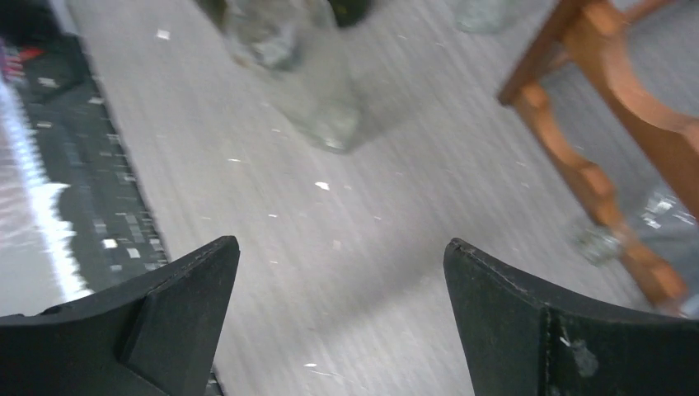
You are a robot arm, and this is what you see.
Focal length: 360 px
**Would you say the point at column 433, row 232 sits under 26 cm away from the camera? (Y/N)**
N.

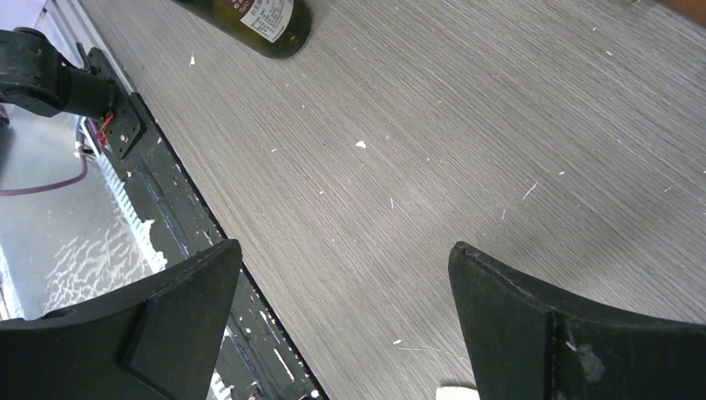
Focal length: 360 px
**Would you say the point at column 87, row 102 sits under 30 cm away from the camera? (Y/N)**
N.

